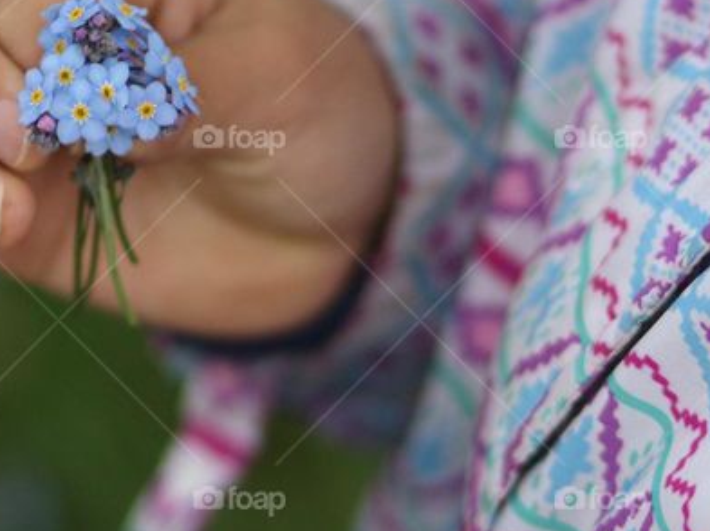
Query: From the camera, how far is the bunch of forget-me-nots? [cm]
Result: Estimated at 37.1 cm.
